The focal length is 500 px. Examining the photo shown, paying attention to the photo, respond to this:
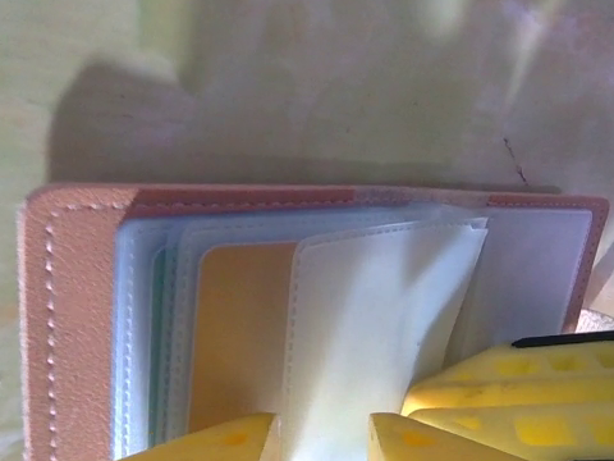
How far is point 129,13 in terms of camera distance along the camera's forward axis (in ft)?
0.242

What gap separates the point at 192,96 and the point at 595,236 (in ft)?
0.438

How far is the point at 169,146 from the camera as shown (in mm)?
82

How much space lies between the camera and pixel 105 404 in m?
0.080

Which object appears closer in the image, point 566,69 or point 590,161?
point 566,69

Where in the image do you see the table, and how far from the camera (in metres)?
[292, 45], 0.089 metres

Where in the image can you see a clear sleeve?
[369,314]

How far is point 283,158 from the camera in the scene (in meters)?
0.095

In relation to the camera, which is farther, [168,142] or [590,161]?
[590,161]

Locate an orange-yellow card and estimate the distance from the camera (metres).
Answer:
(238, 327), 0.086 metres

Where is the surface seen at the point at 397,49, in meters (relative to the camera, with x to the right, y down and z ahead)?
(0.018, -0.037, 0.103)

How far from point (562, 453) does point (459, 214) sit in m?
0.054

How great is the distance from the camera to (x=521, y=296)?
0.467 feet

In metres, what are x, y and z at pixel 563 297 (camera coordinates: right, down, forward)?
(0.081, 0.021, 0.155)

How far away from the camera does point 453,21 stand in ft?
0.358

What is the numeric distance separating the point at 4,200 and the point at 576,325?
0.168 meters

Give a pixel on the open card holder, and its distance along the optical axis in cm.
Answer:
(42,327), 7.3 cm

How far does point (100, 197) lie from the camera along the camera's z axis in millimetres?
73

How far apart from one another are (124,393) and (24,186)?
1.39 inches

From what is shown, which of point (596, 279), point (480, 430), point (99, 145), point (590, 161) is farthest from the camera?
point (596, 279)

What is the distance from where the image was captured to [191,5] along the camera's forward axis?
78 millimetres
